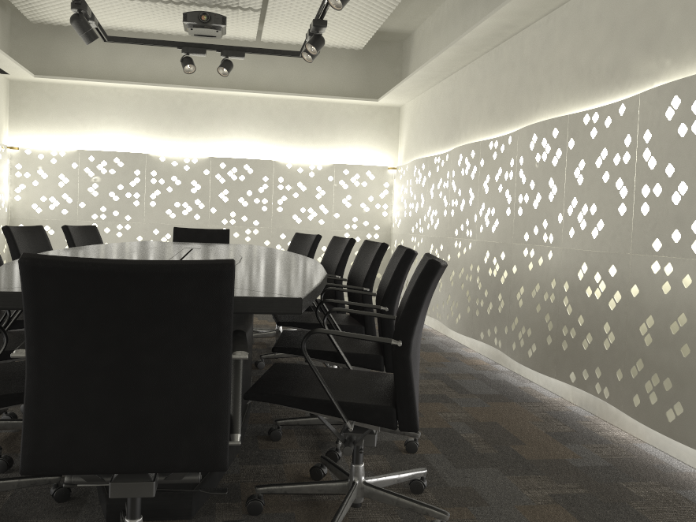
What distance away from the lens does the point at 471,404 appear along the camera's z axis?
3.34 metres

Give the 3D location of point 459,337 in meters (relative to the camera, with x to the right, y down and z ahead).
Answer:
(0.81, 0.55, 5.10)

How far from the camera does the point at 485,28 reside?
4138 mm

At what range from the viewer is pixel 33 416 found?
1.40m

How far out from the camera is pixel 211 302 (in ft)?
4.67

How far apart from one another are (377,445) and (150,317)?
1490mm

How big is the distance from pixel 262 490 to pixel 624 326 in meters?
1.69

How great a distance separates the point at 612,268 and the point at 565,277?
0.98 feet

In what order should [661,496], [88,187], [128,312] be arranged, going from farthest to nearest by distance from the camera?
1. [88,187]
2. [661,496]
3. [128,312]

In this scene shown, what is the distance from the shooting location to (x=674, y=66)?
2723 mm

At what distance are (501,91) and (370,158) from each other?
269 cm

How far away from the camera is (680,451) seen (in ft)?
8.63

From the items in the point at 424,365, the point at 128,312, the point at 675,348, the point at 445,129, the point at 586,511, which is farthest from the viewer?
the point at 445,129

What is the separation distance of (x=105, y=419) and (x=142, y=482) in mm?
216

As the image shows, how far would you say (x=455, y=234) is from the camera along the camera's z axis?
5069mm

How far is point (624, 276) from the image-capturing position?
2895 mm

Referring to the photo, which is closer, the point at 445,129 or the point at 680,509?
the point at 680,509

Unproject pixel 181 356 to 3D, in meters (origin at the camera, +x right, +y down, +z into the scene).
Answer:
(-0.34, 0.20, 1.44)

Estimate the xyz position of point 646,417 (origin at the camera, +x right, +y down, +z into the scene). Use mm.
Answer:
(1146, 600, 2696)

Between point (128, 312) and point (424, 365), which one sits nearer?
point (128, 312)

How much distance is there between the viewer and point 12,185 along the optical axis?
20.7 ft

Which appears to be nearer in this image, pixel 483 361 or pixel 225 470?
pixel 225 470

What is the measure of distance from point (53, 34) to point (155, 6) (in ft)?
4.87
